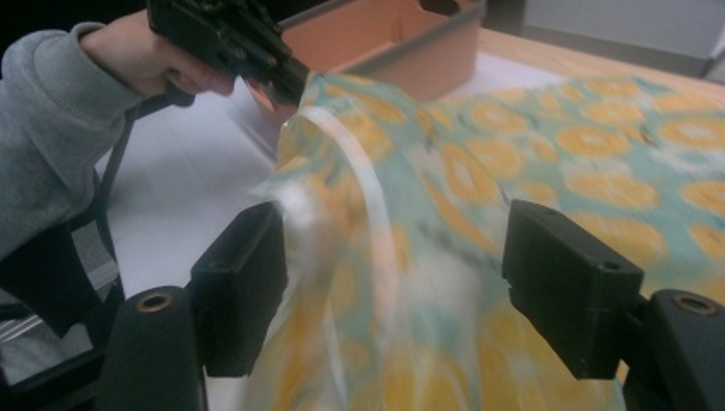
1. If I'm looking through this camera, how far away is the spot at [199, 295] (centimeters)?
6.9 centimeters
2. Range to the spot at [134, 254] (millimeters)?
358 millimeters
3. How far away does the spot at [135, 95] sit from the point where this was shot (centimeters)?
30.7 centimeters
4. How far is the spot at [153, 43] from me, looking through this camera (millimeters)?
259 millimeters
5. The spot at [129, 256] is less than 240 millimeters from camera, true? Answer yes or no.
no
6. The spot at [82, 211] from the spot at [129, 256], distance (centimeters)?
8.4 centimeters
